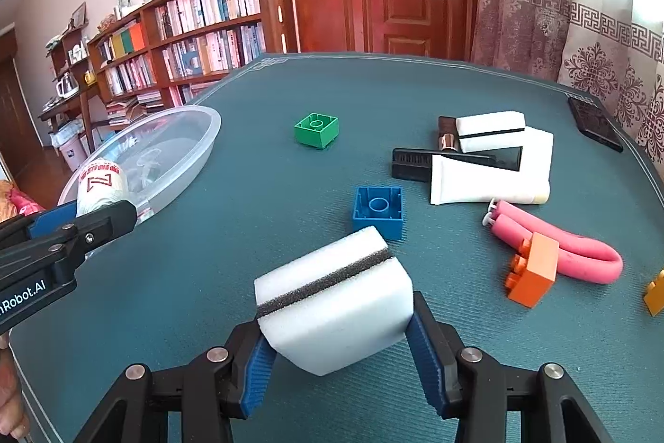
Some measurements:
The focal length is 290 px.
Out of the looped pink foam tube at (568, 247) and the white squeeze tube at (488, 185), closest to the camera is the looped pink foam tube.
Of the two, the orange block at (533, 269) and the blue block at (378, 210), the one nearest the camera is the orange block.
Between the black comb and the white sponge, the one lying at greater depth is the black comb.
